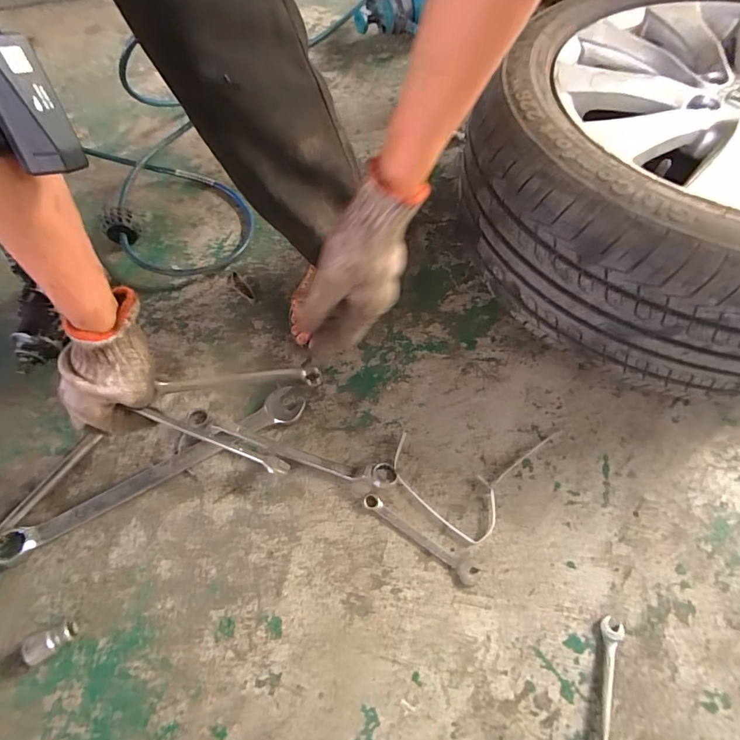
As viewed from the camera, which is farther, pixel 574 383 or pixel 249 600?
pixel 574 383

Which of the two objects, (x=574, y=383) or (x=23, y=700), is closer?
(x=23, y=700)

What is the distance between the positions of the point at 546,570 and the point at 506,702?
0.131 meters

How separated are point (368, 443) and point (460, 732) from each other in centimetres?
29.9

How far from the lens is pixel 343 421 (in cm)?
55.3

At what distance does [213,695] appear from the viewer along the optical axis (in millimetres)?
409

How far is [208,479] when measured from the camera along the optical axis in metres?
0.518

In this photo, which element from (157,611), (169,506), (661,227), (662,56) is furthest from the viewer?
(662,56)

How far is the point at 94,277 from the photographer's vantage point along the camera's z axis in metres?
0.349

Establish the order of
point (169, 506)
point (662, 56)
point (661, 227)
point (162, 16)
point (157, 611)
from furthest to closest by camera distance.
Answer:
point (662, 56) → point (169, 506) → point (157, 611) → point (661, 227) → point (162, 16)

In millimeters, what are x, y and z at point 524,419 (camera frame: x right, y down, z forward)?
(203, 65, 547)

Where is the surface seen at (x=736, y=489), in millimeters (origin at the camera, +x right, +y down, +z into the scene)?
(433, 141, 493)

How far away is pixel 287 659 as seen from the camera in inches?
16.58

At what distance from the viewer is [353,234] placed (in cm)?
33.8

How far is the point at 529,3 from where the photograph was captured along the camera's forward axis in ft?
0.833

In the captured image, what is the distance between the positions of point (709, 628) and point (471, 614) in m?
0.243

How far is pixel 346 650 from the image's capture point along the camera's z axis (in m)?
0.424

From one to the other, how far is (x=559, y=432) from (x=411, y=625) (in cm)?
29.1

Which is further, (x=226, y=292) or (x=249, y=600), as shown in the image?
(x=226, y=292)

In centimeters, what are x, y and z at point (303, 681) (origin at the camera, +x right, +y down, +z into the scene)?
(-6.6, 30.7, 41.1)

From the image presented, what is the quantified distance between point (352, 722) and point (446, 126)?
0.522 m

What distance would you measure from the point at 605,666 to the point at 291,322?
1.775ft

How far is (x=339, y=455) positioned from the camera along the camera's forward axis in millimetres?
528
